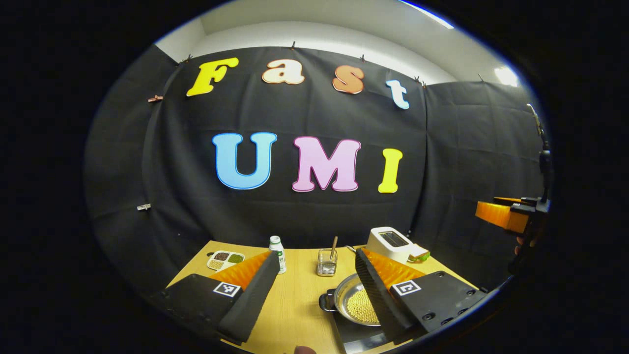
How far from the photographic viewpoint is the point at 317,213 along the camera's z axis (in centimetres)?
79.8

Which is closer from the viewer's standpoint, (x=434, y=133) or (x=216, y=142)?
(x=216, y=142)

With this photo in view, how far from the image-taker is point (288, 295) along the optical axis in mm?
392

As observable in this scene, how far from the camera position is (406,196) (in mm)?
879

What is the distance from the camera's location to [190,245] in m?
0.68

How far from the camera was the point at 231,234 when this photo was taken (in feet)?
2.40

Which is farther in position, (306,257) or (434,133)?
(434,133)

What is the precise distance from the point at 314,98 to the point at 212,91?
0.58 metres

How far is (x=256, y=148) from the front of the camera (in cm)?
70.1

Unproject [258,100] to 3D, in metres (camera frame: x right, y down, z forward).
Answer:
(-0.282, -0.460, 0.664)

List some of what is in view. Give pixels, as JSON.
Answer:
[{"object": "desk", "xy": [295, 305]}, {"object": "wire holder", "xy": [327, 263]}, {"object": "dark induction cooktop", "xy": [356, 337]}]

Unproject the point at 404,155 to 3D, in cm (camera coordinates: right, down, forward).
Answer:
(55.3, -17.5, 83.6)

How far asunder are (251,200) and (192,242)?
546 millimetres

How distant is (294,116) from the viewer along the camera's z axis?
711 millimetres

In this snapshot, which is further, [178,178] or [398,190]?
[398,190]

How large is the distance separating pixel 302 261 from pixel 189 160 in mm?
806

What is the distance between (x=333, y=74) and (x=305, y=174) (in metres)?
0.68

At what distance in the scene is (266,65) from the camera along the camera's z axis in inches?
24.75
